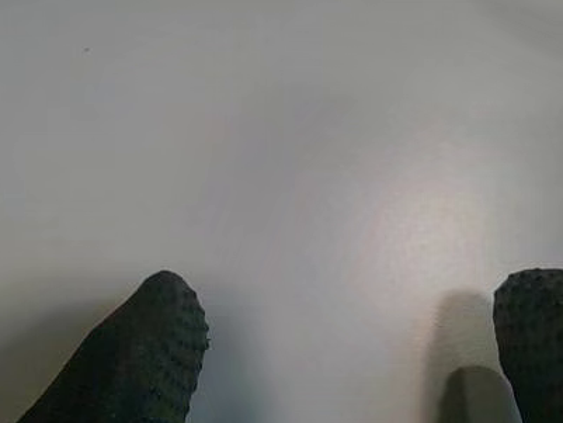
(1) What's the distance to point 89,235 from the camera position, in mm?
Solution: 119 mm
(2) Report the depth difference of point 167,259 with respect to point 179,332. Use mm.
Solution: 33 mm
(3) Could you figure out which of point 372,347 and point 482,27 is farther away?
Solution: point 482,27
